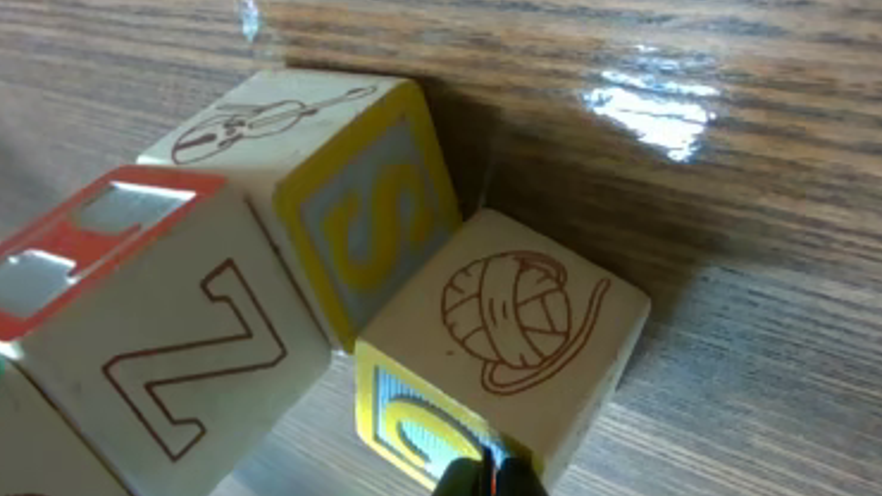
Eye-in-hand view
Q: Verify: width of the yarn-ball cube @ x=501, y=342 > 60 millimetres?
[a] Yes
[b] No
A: [b]
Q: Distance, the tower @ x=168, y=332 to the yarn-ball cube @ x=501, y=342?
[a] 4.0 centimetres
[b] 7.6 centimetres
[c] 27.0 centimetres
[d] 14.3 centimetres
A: [a]
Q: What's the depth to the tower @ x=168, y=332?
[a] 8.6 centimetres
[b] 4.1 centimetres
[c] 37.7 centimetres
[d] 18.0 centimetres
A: [a]
